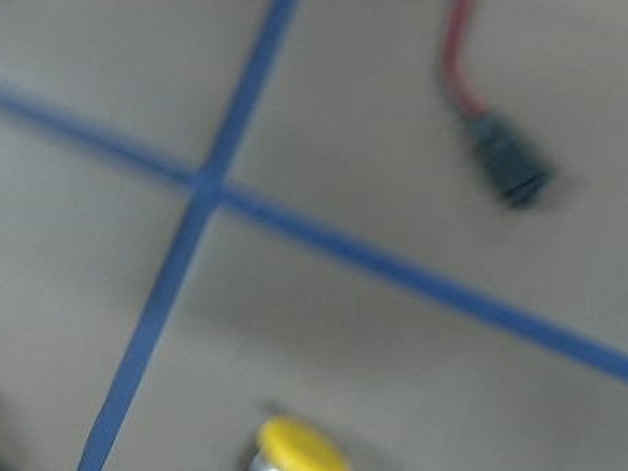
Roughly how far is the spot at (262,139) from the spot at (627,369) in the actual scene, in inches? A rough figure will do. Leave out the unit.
7
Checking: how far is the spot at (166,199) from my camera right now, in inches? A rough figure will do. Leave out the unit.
13
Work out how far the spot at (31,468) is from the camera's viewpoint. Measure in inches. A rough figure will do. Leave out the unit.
13
